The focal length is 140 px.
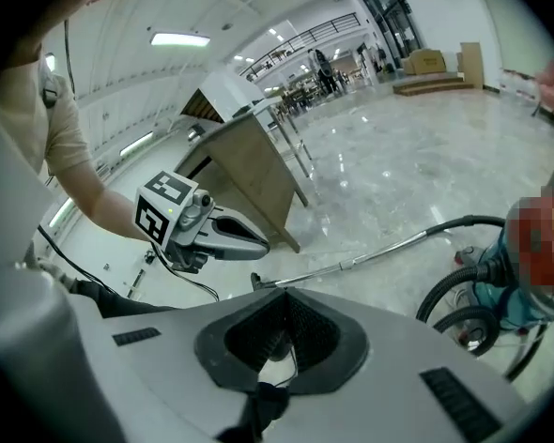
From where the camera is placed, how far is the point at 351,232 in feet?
2.410

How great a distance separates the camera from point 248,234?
0.729 ft

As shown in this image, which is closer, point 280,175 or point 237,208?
point 237,208

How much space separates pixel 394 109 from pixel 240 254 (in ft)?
9.433

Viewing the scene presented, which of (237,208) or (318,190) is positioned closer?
(237,208)

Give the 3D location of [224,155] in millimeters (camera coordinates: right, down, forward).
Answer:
(-207, -259, 512)

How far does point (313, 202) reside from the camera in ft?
3.593

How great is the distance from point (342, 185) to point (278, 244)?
67.1cm

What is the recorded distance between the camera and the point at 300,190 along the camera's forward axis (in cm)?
103.4

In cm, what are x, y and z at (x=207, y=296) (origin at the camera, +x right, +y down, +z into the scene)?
(-55.3, 59.4, 100.2)

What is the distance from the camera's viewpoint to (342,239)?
2.424ft

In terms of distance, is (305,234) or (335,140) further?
(335,140)

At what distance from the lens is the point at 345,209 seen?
0.861m

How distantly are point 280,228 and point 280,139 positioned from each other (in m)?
3.344

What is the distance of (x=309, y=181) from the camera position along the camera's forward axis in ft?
4.331

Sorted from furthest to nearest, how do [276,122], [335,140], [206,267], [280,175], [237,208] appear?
1. [335,140]
2. [206,267]
3. [276,122]
4. [280,175]
5. [237,208]

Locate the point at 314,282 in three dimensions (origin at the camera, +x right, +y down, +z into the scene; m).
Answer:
(0.186, 0.309, 0.675)

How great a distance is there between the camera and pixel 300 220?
1.038 m

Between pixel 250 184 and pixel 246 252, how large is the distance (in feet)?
1.557

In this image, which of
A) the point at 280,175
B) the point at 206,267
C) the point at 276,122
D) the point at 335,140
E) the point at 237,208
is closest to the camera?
the point at 237,208

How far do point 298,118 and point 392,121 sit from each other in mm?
2543

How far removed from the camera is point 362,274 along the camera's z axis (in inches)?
22.03

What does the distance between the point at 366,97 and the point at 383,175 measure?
127.36 inches
